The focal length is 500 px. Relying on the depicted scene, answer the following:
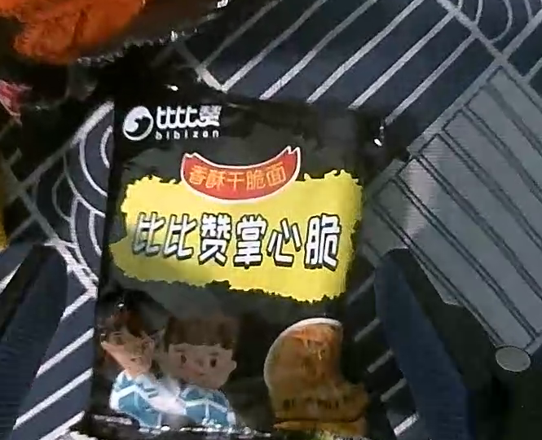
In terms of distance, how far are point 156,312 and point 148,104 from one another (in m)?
0.059

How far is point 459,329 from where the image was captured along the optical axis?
89 mm

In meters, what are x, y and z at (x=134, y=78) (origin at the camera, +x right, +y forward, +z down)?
(-0.043, 0.149, -0.044)

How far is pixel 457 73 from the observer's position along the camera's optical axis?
0.476 ft

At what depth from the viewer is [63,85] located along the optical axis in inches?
4.88

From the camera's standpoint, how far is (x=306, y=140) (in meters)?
0.123

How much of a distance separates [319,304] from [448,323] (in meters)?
0.033

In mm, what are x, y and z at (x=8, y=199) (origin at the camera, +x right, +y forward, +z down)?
(-91, 158, -5)

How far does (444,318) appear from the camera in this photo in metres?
0.092

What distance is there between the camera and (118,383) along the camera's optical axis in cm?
13.0

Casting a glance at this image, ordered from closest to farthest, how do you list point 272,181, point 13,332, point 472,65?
point 13,332 < point 272,181 < point 472,65

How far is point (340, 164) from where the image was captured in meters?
0.120

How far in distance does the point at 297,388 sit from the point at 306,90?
0.087 metres

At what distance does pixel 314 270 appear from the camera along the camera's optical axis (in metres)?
0.117

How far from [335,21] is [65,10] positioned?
8.4 cm

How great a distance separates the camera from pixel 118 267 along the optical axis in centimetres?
13.1

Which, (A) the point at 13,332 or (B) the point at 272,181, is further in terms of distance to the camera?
(B) the point at 272,181

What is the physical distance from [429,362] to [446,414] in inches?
0.45

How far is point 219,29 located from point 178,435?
0.122m

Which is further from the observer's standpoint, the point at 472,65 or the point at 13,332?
the point at 472,65

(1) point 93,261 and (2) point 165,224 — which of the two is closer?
(2) point 165,224

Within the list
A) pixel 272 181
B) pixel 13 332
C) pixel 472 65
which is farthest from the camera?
pixel 472 65

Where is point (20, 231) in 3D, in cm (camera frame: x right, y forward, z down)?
(-8.5, 15.8, 0.6)
